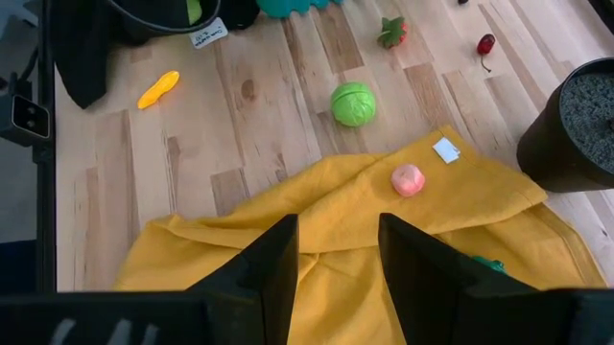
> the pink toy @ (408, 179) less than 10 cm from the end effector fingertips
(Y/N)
N.
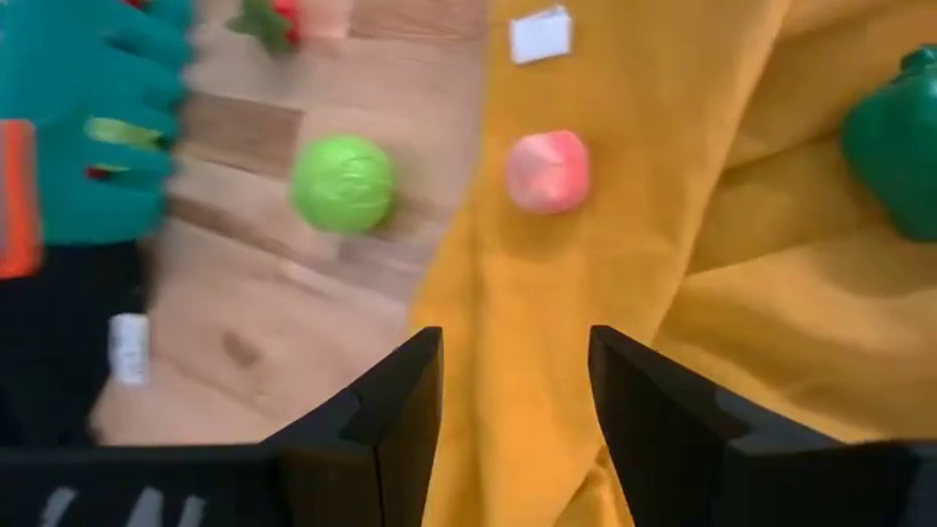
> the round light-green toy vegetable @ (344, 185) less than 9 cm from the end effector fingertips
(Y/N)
N.
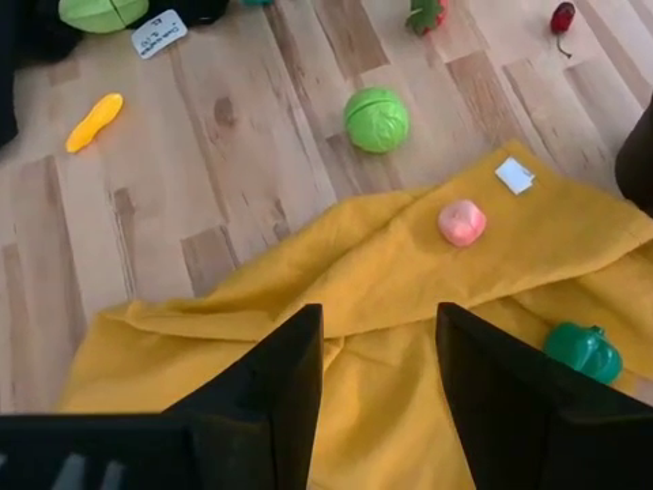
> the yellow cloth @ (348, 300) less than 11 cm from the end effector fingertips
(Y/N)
N.
